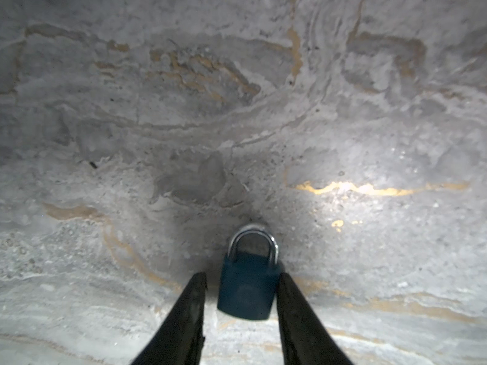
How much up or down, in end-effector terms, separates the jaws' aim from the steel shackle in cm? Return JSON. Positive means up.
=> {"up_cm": 2.6}
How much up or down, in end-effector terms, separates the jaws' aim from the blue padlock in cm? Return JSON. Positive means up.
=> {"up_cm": 1.1}
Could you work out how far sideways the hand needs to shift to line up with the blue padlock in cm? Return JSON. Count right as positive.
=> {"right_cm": 0.4}
